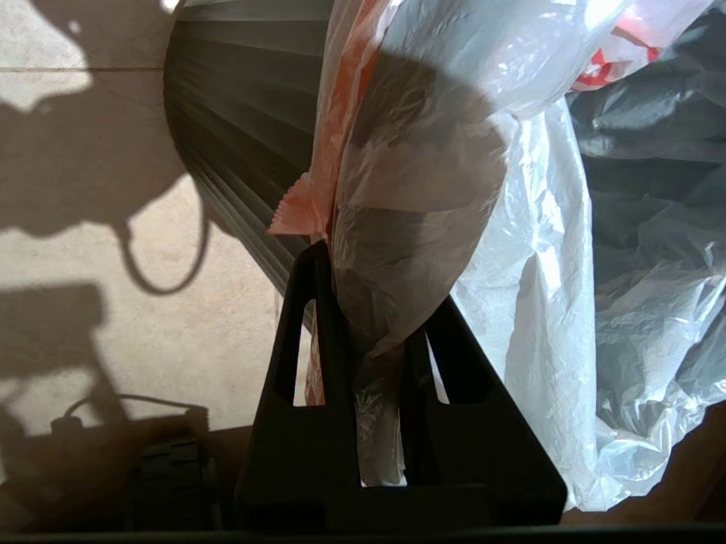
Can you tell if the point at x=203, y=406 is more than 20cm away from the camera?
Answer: yep
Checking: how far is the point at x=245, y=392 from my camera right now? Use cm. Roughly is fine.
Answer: 52
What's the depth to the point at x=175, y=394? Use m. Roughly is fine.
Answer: 0.49
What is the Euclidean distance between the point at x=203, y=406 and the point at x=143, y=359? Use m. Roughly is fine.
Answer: 0.09
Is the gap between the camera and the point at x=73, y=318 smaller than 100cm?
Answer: yep
